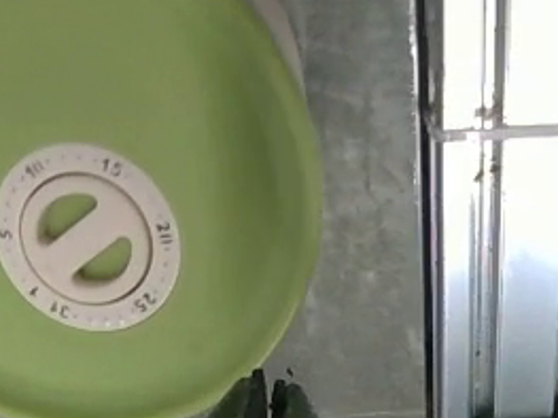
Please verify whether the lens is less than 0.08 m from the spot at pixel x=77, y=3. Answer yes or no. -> No
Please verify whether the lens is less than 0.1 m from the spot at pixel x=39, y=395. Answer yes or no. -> No
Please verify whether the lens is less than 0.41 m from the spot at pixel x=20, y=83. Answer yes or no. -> Yes
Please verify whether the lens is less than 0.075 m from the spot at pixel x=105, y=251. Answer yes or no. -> No
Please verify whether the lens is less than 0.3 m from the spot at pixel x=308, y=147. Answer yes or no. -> Yes
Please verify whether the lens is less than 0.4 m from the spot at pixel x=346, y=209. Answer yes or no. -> Yes
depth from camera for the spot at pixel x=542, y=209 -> About 0.26 m
